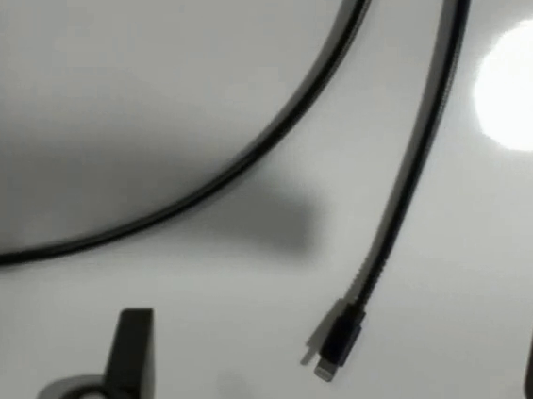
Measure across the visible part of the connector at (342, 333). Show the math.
True size ≈ 2.6 cm
Edge pixels: (322, 378), (356, 305)
Size in pixels = sqrt((356 - 322)^2 + (378 - 305)^2) = 81 px
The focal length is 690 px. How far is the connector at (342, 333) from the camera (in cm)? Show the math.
Distance from the camera = focal length * true size / size in pixels = 690 * 2.6 / 81 = 22.1 cm
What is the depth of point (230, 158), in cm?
19.9
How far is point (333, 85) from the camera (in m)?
0.20
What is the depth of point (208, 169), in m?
0.20
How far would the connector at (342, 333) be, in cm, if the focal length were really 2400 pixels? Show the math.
Distance from the camera = focal length * true size / size in pixels = 2400 * 2.6 / 81 = 77.0 cm
